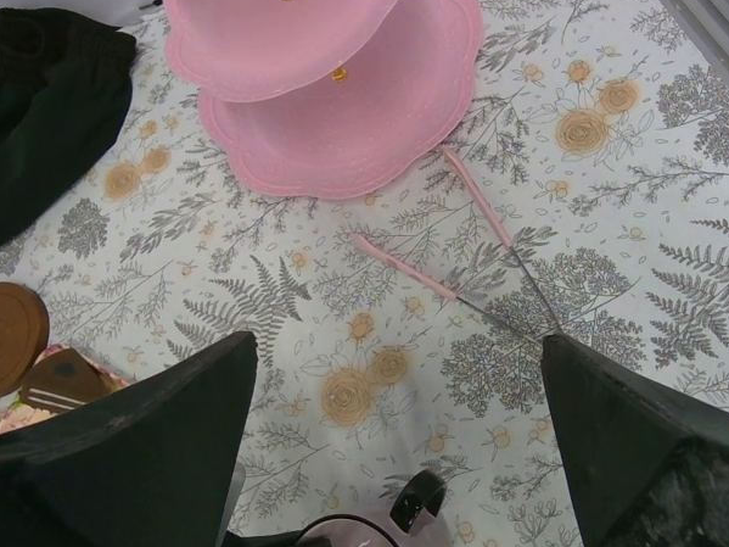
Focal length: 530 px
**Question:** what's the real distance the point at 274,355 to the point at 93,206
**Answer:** 25.2 cm

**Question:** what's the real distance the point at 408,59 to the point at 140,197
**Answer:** 28.4 cm

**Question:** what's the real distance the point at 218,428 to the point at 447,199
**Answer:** 33.6 cm

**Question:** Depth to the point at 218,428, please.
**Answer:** 12.2 cm

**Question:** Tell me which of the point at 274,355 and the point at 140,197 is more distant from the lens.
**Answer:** the point at 140,197

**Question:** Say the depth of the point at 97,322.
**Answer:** 49.5 cm

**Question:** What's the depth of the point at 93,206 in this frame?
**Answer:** 53.3 cm

